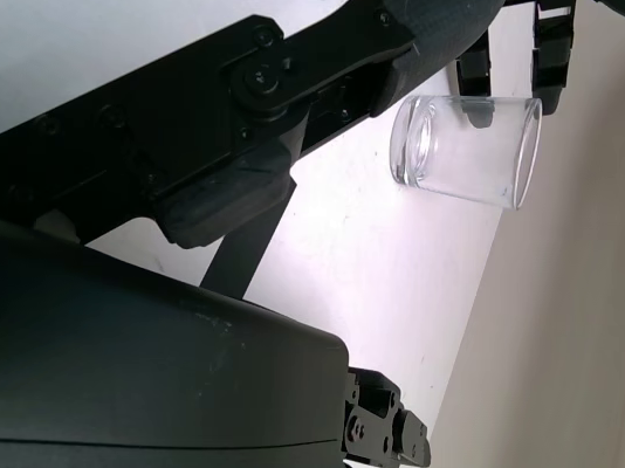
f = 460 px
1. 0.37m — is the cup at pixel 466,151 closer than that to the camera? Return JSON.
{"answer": true}
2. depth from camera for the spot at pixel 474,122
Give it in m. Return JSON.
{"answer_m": 0.277}
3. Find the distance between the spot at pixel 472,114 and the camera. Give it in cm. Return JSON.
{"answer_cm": 27.8}
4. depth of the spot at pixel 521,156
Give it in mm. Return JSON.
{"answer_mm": 262}
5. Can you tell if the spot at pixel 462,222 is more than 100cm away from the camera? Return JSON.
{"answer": false}
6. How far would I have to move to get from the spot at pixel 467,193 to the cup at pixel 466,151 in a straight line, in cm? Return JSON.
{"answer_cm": 2.7}
